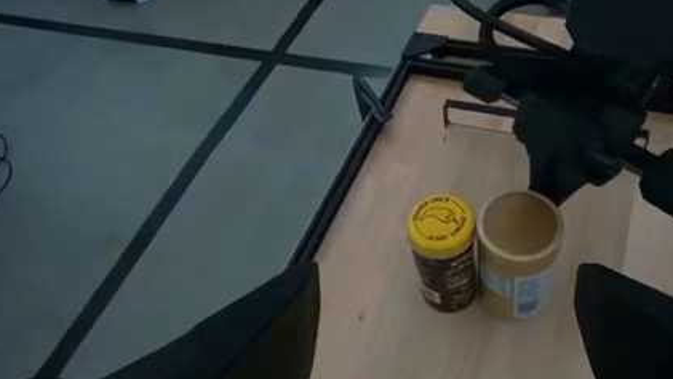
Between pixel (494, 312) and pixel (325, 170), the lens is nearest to pixel (494, 312).
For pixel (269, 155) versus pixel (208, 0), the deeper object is pixel (208, 0).
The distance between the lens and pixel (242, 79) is 7 feet.
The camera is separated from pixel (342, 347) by 2 feet.
